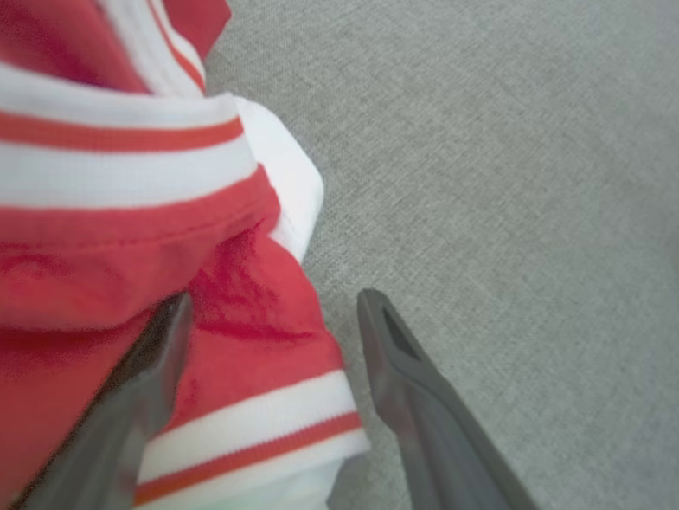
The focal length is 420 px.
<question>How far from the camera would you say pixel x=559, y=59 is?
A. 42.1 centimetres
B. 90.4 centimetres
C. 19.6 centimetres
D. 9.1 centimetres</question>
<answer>C</answer>
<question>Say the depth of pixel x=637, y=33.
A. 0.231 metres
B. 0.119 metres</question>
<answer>A</answer>
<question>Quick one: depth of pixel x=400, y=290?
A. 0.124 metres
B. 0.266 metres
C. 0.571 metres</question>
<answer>A</answer>
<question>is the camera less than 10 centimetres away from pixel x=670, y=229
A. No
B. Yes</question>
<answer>A</answer>
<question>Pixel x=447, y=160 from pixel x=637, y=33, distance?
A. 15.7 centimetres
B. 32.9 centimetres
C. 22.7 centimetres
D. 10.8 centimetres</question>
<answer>A</answer>
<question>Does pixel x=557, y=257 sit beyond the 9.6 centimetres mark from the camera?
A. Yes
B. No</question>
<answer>A</answer>
